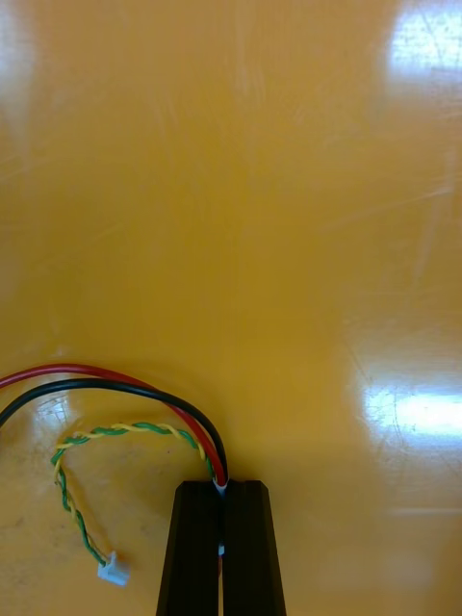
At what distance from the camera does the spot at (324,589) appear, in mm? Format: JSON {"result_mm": 116}
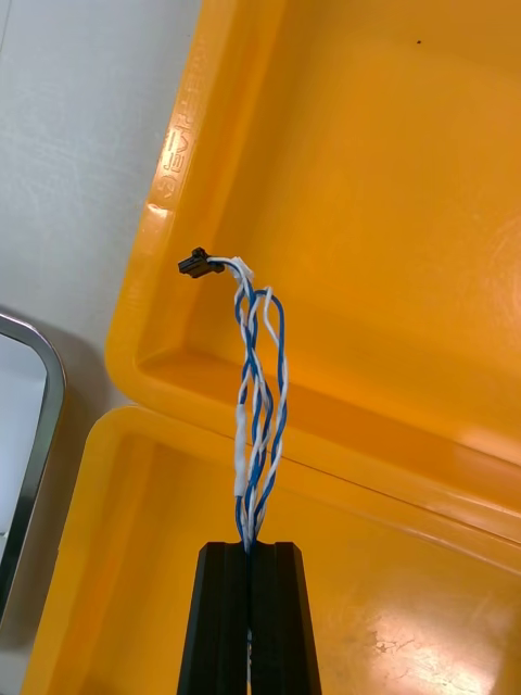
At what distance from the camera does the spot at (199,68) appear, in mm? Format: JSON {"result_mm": 182}
